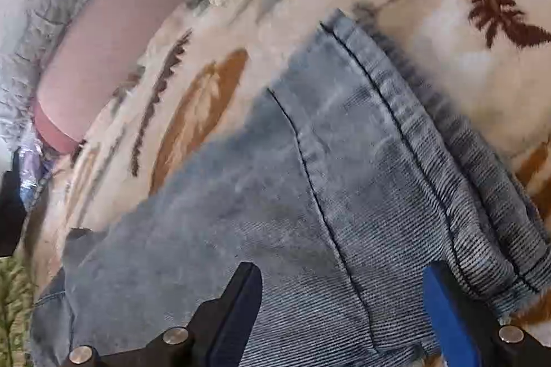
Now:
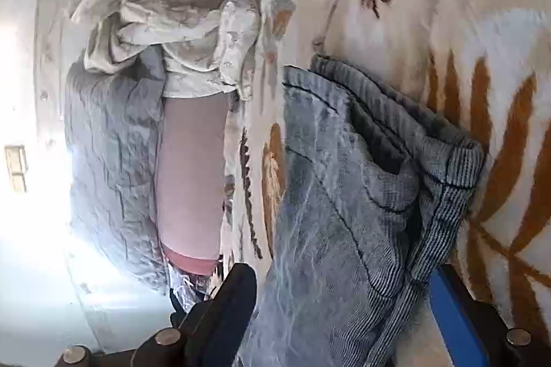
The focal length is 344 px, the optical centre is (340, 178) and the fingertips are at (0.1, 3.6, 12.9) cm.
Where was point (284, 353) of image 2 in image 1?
[128, 305]
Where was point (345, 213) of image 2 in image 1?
[342, 226]
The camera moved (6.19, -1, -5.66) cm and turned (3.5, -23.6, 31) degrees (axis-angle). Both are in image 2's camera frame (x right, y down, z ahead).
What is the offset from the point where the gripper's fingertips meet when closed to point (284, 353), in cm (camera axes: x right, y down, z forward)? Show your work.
In image 1: (128, 305)
Lens distortion: too large to triangulate
Depth ≈ 29.3 cm
Right of the camera ≈ -5.3 cm
Down from the camera ≈ 16.6 cm
Offset = (right, down, depth) - fingertips = (-5.3, 16.6, 29.3) - (0.1, 3.6, 12.9) = (-5.4, 13.0, 16.4) cm
Between the fingers? no
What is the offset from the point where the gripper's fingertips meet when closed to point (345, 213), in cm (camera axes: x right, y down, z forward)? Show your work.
In image 1: (342, 226)
Lens distortion: small
With the camera's turn undone = (342, 226) rotated by (-3.5, 23.6, -31) degrees = (521, 203)
Disparity in x = 521 - 345 = 176 px
Pixels from centre = 521 - 340 = 181 px
Depth = (focal length × move right - pixels from centre × move ahead) / disparity = (344 × 6.19 - 181 × (-5.66)) / 176 = (2129.36 - (-1024.46)) / 176 = 3153.82 / 176 = 17.9 cm
Right of the camera = (x - centre x) × depth / focal length = (345 - 340) × 17.9 / 344 = 0.3 cm
Down from the camera = (y - centre y) × depth / focal length = (213 - 178) × 17.9 / 344 = 1.8 cm
Offset = (right, down, depth) - fingertips = (0.3, 1.8, 17.9) - (0.1, 3.6, 12.9) = (0.2, -1.8, 5.0) cm
Between the fingers? no
